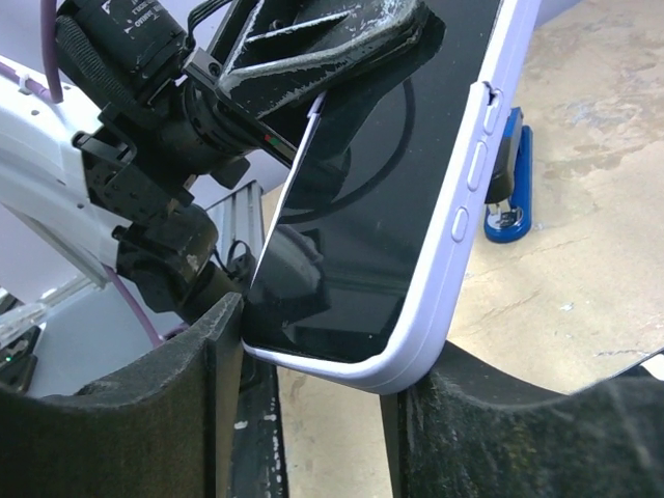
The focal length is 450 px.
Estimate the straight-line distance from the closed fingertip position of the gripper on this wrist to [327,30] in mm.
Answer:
96

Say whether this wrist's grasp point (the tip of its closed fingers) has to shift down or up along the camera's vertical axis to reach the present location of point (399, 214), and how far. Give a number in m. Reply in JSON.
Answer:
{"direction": "up", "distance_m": 0.025}

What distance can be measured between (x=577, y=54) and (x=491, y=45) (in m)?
0.500

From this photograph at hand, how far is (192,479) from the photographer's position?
0.082 meters

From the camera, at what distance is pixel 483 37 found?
0.352ft

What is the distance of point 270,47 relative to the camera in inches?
6.88

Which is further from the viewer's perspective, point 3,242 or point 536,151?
point 3,242

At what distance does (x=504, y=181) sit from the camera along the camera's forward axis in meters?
0.341

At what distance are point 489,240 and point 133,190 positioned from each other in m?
0.277

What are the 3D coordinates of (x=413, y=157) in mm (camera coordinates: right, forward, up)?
(18, 104, 21)

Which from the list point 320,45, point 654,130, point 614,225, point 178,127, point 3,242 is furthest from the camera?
point 3,242

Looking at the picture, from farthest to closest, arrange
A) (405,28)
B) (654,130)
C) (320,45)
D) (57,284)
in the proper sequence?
(57,284) → (654,130) → (320,45) → (405,28)

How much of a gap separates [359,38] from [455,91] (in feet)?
0.156

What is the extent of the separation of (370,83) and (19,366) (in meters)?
0.725

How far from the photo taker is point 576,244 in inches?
13.18

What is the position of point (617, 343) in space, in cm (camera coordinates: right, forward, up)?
(16.9, 27.1, -5.6)

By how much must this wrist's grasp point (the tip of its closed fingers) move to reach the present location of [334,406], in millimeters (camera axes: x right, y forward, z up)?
(9, 191, -102)

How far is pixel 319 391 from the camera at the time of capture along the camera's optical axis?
0.358 meters

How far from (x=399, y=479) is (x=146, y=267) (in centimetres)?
31.9

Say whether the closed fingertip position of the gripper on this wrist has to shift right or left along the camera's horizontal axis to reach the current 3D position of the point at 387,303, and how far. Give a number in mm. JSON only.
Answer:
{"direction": "right", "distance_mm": 18}

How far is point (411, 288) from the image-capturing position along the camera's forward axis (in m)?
0.086

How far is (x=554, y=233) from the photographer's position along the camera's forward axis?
35.2 cm

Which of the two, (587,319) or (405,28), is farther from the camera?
(587,319)

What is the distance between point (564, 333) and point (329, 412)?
17.3 cm

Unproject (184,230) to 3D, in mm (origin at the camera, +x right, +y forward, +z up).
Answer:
(-127, 383, 16)

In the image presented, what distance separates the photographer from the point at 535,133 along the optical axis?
17.67 inches
